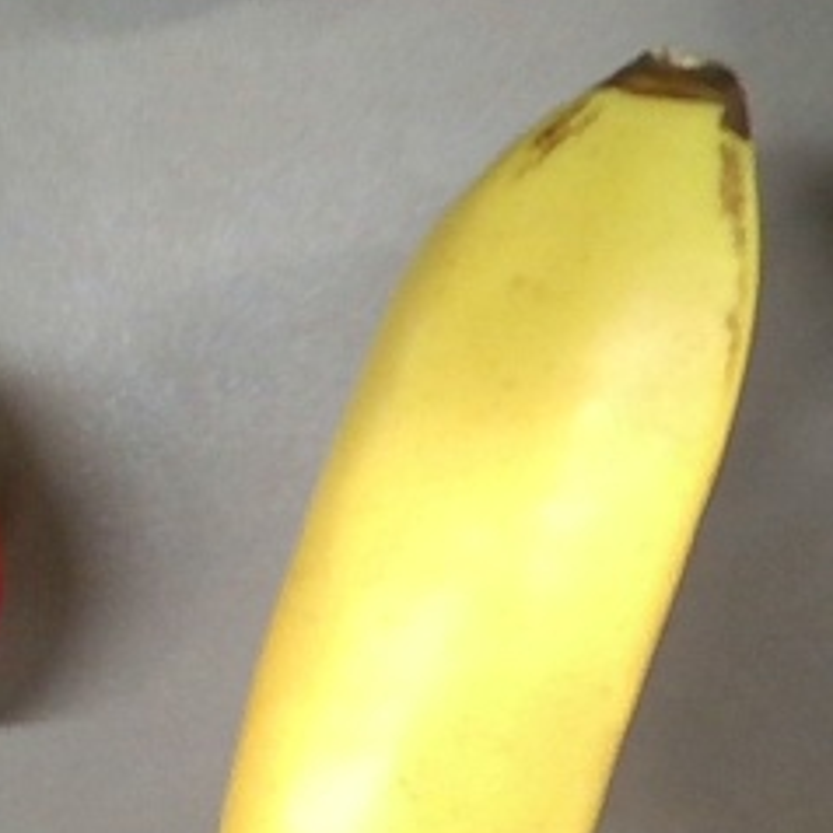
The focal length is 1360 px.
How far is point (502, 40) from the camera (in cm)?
21.9
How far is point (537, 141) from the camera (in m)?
0.131
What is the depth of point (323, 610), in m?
0.128
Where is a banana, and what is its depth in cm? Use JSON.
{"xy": [509, 498], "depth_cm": 12.1}
